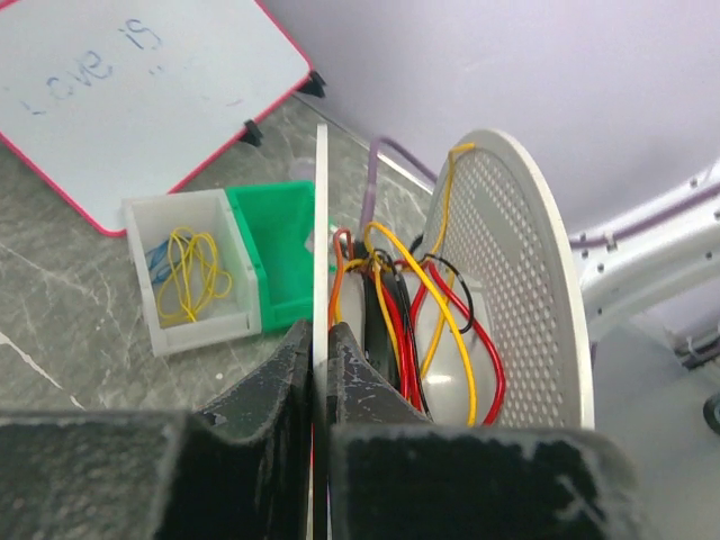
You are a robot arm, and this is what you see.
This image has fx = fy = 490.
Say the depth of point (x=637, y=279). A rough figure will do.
45 cm.
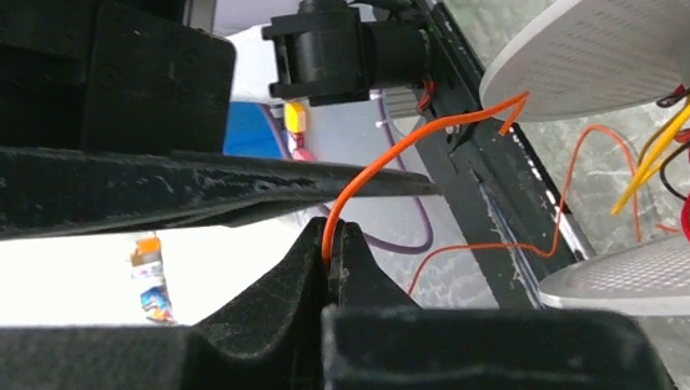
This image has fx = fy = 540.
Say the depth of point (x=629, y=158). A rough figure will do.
33 cm.
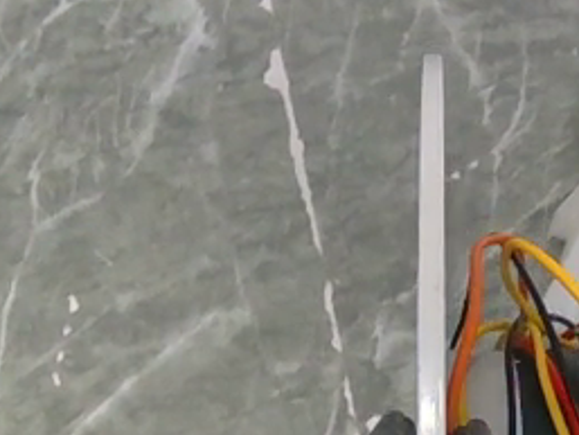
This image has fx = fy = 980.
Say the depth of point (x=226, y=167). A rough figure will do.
44 cm.
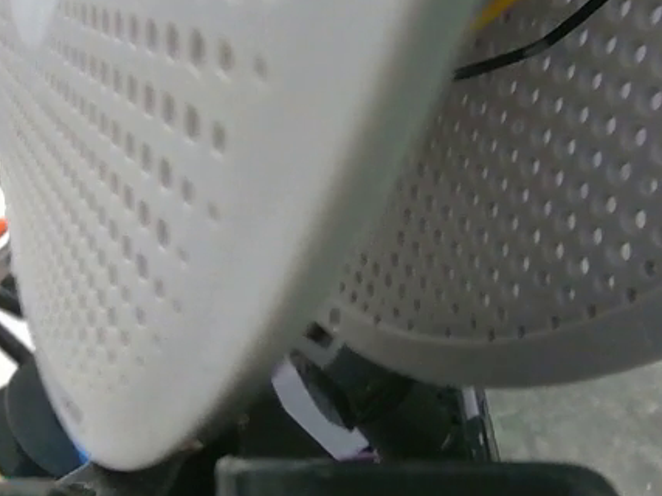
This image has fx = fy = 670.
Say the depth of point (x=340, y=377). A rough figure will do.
45 cm.
